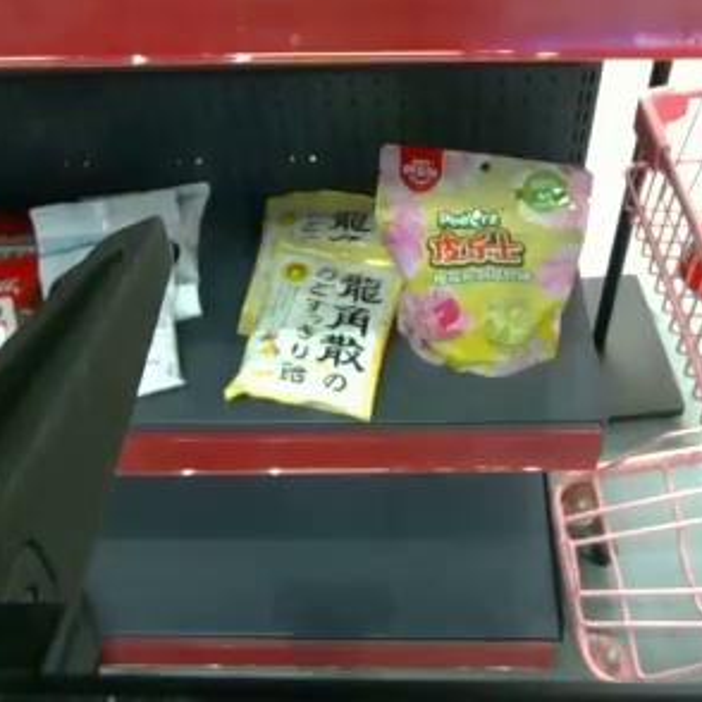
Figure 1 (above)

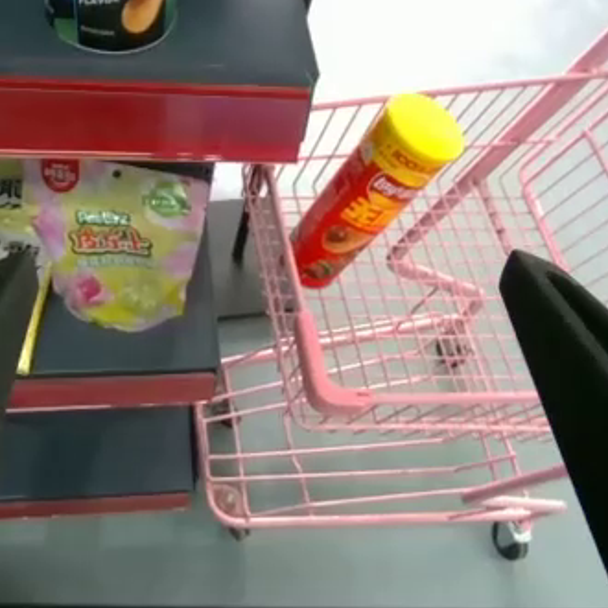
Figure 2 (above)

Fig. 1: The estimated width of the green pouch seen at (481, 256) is 15 centimeters.
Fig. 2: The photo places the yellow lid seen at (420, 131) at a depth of 46 centimeters.
